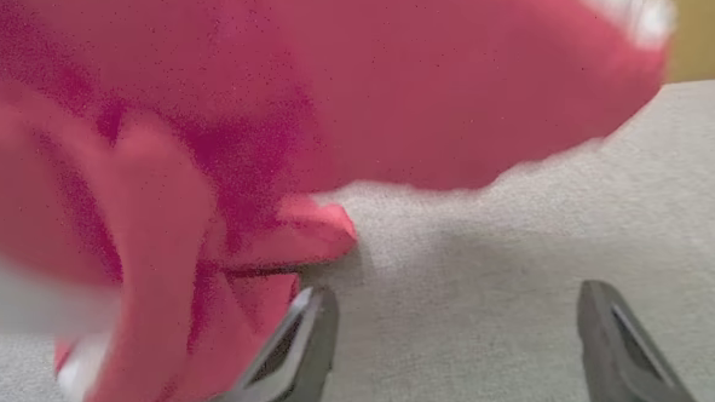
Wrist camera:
| depth at the point at (x=705, y=280) | 0.235 m |
| depth to the point at (x=705, y=316) | 0.217 m |
| deeper object, the point at (x=401, y=239) vs the point at (x=309, y=310) | The point at (x=401, y=239) |
